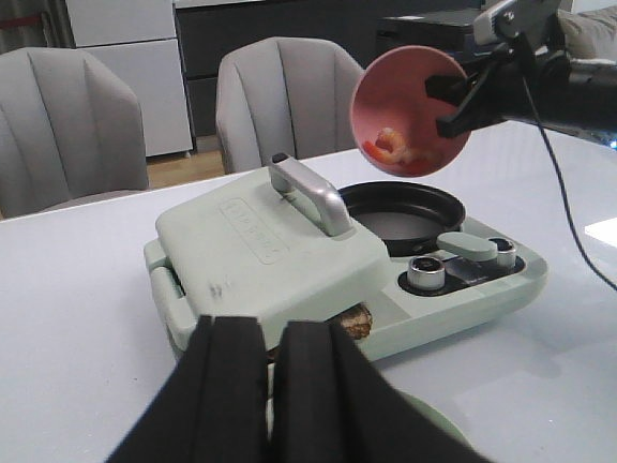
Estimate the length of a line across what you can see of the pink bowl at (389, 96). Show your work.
True size ≈ 13.1 cm
Opposite edges: (405, 46), (412, 175)
Size in pixels = √((412 - 405)² + (175 - 46)²) = 129 px
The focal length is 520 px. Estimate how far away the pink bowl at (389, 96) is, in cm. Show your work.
Depth = focal length × true size / size in pixels = 520 × 13.1 / 129 = 52.8 cm
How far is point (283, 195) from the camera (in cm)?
54.3
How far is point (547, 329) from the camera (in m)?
0.519
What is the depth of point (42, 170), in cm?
163.7
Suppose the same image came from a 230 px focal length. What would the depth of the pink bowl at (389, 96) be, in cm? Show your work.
Depth = focal length × true size / size in pixels = 230 × 13.1 / 129 = 23.4 cm
